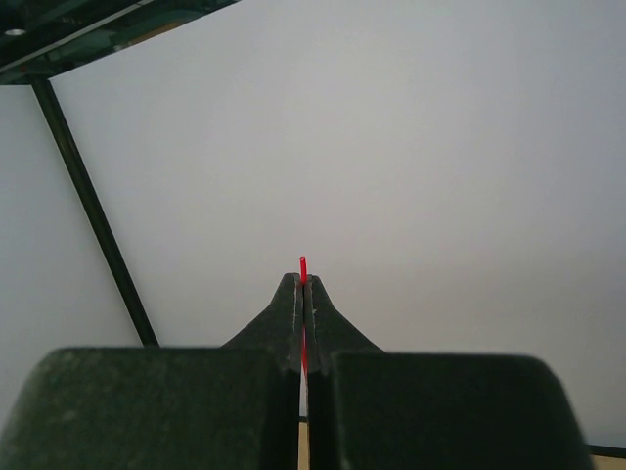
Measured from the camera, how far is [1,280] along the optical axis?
0.838 metres

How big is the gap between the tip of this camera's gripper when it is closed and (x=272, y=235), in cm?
69.7

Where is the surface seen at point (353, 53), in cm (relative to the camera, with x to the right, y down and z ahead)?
(6.3, -30.6, 63.6)

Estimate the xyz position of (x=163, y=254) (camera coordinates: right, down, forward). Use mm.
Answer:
(-398, 44, 1004)

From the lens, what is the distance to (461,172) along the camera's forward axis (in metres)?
0.640

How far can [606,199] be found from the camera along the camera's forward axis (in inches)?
22.70

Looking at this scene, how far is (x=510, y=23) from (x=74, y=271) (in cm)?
108.7

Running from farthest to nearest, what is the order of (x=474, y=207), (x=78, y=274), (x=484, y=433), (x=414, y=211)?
1. (x=78, y=274)
2. (x=414, y=211)
3. (x=474, y=207)
4. (x=484, y=433)

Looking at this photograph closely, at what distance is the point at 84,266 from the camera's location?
1021 mm

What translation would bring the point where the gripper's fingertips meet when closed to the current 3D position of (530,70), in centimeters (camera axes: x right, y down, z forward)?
(31.9, -26.0, 40.5)

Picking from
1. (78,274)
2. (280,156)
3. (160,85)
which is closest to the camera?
(280,156)

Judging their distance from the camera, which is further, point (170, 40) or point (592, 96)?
point (170, 40)

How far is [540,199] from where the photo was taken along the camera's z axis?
2.005ft

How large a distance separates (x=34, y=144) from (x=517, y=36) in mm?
1051

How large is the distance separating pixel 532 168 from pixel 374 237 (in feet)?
0.958

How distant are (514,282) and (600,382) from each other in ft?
0.814

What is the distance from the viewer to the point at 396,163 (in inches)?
26.57

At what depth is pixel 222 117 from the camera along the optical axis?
77.7 centimetres

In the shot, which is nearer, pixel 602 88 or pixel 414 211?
pixel 602 88

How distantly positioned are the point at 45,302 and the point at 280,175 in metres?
0.663

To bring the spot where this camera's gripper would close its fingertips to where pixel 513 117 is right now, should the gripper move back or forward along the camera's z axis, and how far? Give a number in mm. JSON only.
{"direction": "forward", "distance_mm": 434}

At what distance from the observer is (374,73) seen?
2.087ft

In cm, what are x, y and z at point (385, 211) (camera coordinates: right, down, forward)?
(13.1, -4.7, 71.7)

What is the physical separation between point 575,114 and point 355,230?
1.310 ft

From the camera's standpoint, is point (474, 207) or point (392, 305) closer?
point (474, 207)

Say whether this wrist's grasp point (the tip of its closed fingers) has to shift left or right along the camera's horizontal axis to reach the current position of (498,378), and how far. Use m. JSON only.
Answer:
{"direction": "right", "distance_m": 0.022}

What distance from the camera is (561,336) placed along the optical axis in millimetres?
684
